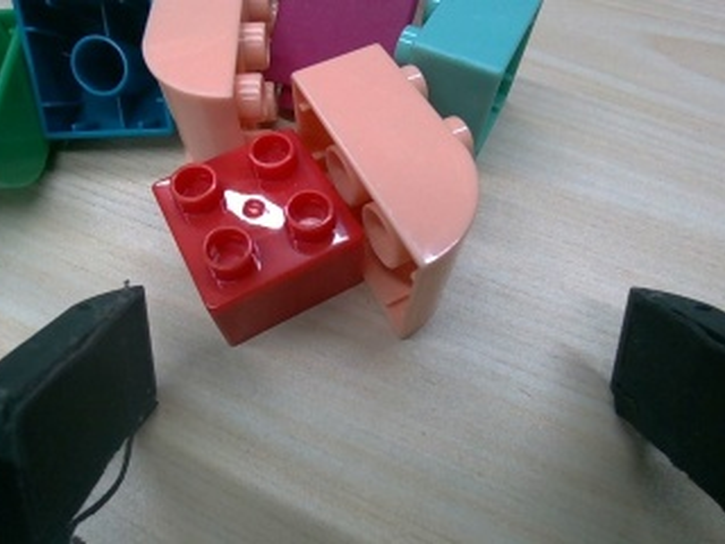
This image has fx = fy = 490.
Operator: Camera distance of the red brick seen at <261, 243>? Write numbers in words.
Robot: Ninety millimetres.
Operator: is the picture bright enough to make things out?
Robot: yes, it's well lit, though the image is a little soft and grainy.
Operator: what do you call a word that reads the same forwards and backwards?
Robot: a palindrome
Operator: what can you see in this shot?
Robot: a group of colourful plastic toy bricks on a pale wood-grain surface, with two dark gripper fingers at the sides.
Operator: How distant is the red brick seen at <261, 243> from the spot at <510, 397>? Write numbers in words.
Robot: Fifty-seven millimetres.
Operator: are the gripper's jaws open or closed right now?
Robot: wide open
